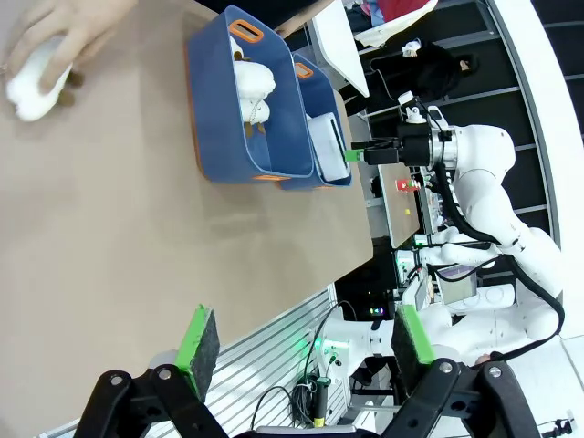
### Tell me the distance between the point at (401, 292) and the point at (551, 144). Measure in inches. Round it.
134 inches.

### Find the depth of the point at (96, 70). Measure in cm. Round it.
32 centimetres.

